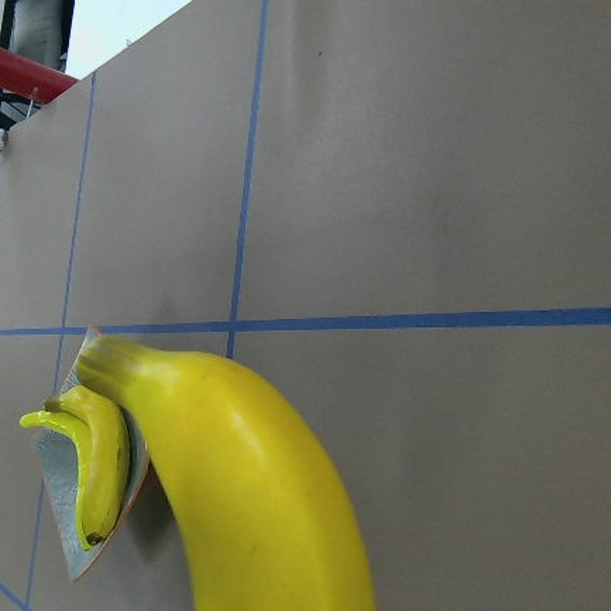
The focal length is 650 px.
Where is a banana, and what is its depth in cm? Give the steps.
Pixel: (250, 480)
Edge pixels: (177, 527), (332, 466)
Apparent size = √((332 − 177)² + (527 − 466)²) = 167 px
Real size ≈ 3.8 cm
Distance from the camera = focal length × real size ÷ apparent size = 650 × 3.8 ÷ 167 = 14.8 cm
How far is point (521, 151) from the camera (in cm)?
42.1
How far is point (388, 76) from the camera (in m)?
0.519
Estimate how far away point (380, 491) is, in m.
0.471
